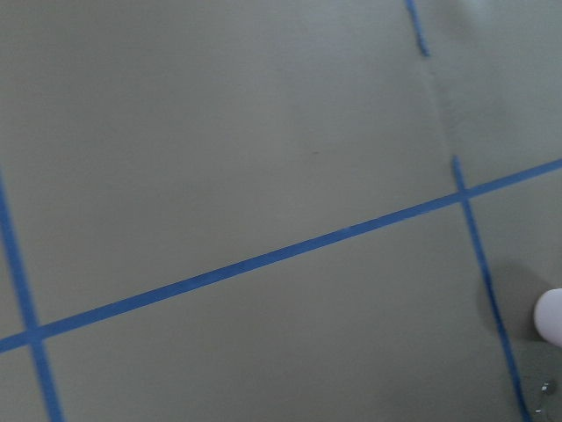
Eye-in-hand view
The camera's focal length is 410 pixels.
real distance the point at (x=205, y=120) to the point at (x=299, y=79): 9.8 cm
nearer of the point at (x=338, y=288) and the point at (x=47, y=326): The point at (x=47, y=326)
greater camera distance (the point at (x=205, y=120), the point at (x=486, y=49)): The point at (x=486, y=49)
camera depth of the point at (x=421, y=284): 40.1 cm
